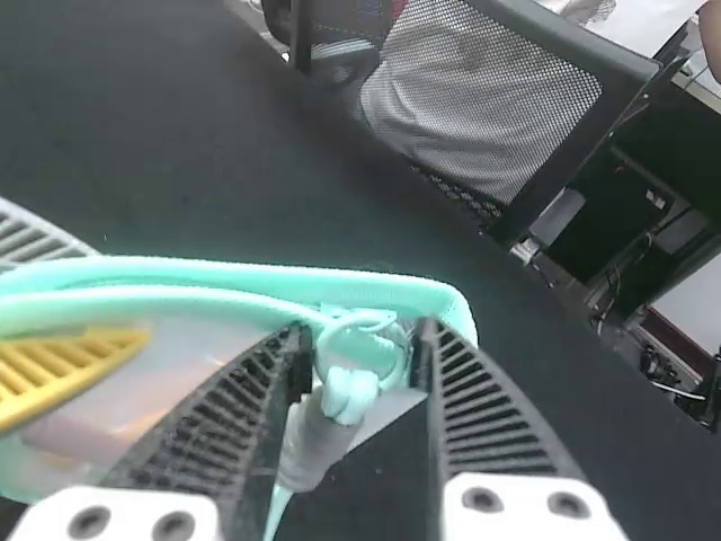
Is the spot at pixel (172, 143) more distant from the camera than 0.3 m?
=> Yep.
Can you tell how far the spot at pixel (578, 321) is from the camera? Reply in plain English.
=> The depth is 0.486 m.
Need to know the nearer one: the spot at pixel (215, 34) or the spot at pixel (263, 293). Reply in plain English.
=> The spot at pixel (263, 293) is closer to the camera.
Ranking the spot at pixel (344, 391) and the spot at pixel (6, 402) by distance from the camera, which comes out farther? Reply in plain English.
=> The spot at pixel (344, 391).
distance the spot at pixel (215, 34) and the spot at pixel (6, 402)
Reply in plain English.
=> My estimate is 0.561 m.
